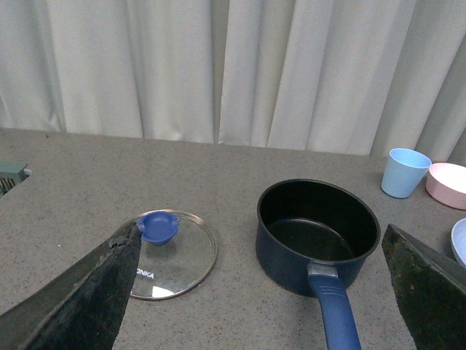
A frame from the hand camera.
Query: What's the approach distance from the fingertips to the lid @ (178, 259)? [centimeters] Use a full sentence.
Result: The fingertips would draw even with the lid @ (178, 259) after a forward move of 23.0 cm.
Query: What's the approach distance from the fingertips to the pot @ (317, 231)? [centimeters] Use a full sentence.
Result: The fingertips would draw even with the pot @ (317, 231) after a forward move of 29.4 cm.
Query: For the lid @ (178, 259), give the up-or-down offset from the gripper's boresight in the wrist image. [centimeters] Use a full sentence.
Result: Looking through the wrist camera, the vertical separation between the gripper's forward line and the lid @ (178, 259) is 24.5 cm down.
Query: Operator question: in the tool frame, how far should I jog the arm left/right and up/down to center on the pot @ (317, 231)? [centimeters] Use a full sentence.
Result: The gripper should go 13.1 cm to the right and 24.7 cm down.
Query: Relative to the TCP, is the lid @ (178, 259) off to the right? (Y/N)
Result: N.
